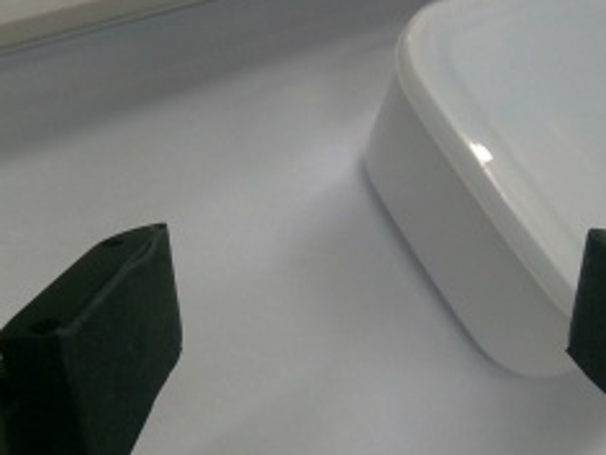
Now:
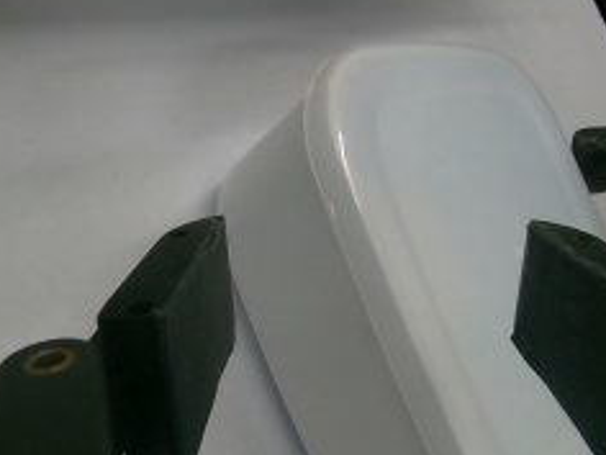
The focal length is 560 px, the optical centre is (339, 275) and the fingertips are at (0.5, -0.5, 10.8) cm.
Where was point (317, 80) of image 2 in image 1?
[400, 41]
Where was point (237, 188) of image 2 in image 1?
[373, 146]
